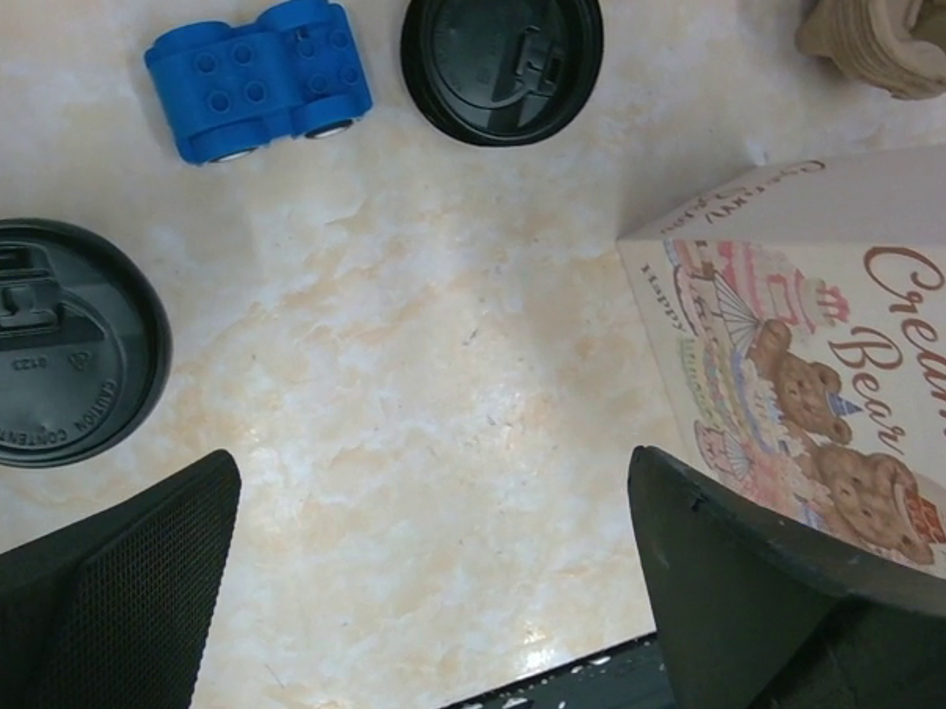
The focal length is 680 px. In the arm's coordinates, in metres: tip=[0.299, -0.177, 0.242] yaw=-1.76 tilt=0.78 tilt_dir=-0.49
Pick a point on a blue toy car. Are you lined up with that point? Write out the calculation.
Blue toy car: at (262, 82)
Spot straight below the gripper: (311, 359)
Offset right in the image ≈ -0.024 m
Offset up in the image ≈ 0.128 m
Image right, in the arm's axes = (cos(yaw), sin(yaw)) = (cos(-1.76), sin(-1.76)) = (-0.188, -0.982)
Image up, in the arm's axes = (-sin(yaw), cos(yaw)) = (0.982, -0.188)
Move = offset right * image right + offset up * image up = -0.024 * (-0.188, -0.982) + 0.128 * (0.982, -0.188) = (0.130, 0.000) m
Target = tip + move = (0.299, -0.177) + (0.130, 0.000) = (0.429, -0.177) m
Length of the move = sqrt(0.130^2 + 0.000^2) = 0.130 m
Lined up (within 0.02 m)? 0.130 >= 0.02, so no
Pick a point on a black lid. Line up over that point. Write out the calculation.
Black lid: at (27, 325)
Spot straight below the gripper: (311, 359)
Offset right in the image ≈ -0.109 m
Offset up in the image ≈ 0.025 m
Image right, in the arm's axes = (cos(yaw), sin(yaw)) = (cos(-1.76), sin(-1.76)) = (-0.188, -0.982)
Image up, in the arm's axes = (-sin(yaw), cos(yaw)) = (0.982, -0.188)
Move = offset right * image right + offset up * image up = -0.109 * (-0.188, -0.982) + 0.025 * (0.982, -0.188) = (0.045, 0.102) m
Target = tip + move = (0.299, -0.177) + (0.045, 0.102) = (0.344, -0.075) m
Length of the move = sqrt(0.045^2 + 0.102^2) = 0.111 m
Lined up already (within 0.02 m)? 0.111 >= 0.02, so no
